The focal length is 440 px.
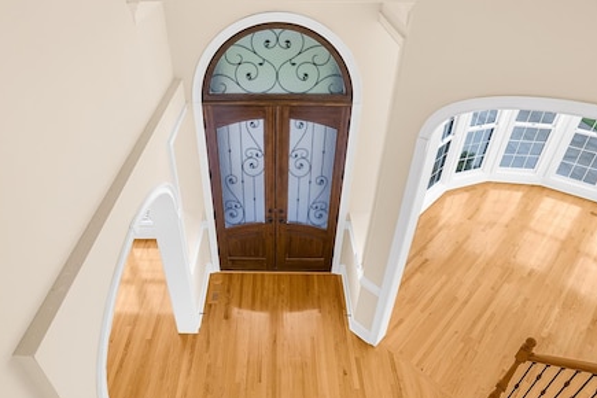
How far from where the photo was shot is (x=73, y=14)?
227 cm

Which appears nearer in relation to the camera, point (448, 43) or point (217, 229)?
point (448, 43)

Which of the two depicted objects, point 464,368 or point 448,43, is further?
point 464,368

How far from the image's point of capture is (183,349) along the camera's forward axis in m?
5.01

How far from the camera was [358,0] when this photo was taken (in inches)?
127

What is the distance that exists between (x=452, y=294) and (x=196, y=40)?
14.6 feet

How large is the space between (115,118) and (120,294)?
142 inches

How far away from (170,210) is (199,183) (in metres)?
1.34

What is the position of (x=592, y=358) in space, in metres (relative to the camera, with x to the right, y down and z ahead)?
(3.35, 1.85, 5.18)

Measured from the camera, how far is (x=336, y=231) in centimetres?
580

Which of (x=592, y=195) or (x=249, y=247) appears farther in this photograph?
(x=592, y=195)

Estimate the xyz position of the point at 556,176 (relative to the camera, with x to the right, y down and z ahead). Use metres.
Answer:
(4.51, -0.37, 8.12)

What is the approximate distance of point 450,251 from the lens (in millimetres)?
6642

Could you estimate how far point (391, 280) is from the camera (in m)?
4.56

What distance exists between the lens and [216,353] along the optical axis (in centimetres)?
499

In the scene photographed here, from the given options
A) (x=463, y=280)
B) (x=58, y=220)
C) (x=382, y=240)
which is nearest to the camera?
(x=58, y=220)

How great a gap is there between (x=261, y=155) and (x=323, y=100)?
3.24ft

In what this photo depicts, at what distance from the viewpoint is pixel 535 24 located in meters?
2.89

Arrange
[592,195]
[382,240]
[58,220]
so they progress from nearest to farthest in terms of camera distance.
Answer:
1. [58,220]
2. [382,240]
3. [592,195]

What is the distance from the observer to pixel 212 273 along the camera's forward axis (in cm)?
614

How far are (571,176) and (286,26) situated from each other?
617 centimetres

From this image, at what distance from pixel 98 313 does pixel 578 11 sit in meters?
3.28

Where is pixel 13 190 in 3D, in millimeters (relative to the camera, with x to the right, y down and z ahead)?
(-1151, -36, 1689)
